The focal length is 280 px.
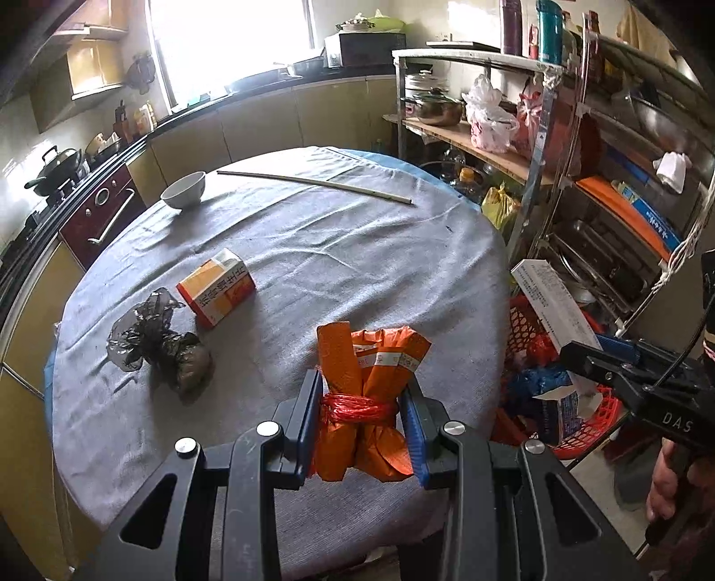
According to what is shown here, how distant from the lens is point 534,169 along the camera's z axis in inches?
18.01

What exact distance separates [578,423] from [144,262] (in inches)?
29.52

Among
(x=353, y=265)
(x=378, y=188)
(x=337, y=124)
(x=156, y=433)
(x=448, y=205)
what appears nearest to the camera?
(x=156, y=433)

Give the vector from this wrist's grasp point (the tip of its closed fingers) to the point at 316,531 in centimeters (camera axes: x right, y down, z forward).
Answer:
(-3.1, 13.9, 2.8)

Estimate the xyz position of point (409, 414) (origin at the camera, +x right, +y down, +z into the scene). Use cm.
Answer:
(1.9, 3.8, 9.2)

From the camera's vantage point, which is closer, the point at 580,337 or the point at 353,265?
the point at 580,337

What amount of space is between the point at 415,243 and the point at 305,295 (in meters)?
0.158

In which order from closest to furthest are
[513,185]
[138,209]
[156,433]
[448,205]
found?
[156,433]
[448,205]
[513,185]
[138,209]

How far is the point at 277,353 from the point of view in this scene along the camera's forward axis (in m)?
0.264

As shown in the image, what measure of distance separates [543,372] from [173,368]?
461mm

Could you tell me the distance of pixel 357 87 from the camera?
3.864ft

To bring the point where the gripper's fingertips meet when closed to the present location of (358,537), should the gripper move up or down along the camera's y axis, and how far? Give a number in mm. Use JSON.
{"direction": "down", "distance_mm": 140}

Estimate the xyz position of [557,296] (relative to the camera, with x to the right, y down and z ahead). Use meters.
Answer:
(0.136, -0.008, 0.150)

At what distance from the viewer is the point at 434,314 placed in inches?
10.64

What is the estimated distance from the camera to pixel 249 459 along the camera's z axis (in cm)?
6.4

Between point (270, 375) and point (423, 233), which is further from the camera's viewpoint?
point (423, 233)

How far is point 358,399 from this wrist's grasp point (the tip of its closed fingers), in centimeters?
2.8

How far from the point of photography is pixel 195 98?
1.272 m

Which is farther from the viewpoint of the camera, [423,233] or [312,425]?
[423,233]

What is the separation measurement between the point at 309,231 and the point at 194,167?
136.3 cm

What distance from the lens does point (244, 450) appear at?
0.222 feet

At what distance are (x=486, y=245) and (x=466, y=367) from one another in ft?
0.571

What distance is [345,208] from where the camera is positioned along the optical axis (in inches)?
16.33

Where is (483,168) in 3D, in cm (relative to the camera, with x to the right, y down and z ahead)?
(57.0, -62.5, 102.6)

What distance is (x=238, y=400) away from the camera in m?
0.234

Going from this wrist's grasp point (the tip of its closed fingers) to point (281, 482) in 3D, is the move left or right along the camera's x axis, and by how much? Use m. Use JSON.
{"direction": "left", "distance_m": 0.022}

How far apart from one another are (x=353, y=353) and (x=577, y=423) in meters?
0.350
